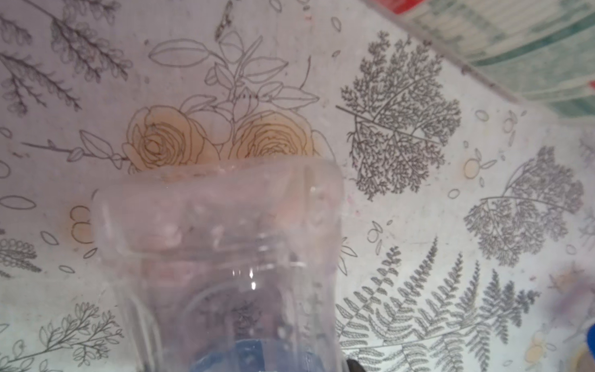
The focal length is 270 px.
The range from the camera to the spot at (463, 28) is 109 mm.
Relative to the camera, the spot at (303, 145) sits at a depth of 114 mm.
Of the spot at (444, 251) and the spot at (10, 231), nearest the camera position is the spot at (10, 231).
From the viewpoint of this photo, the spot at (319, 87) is 114 mm away.
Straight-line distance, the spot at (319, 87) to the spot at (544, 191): 134 mm.
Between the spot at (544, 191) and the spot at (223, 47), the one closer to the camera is the spot at (223, 47).
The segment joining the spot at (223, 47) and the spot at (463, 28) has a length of 83 mm.
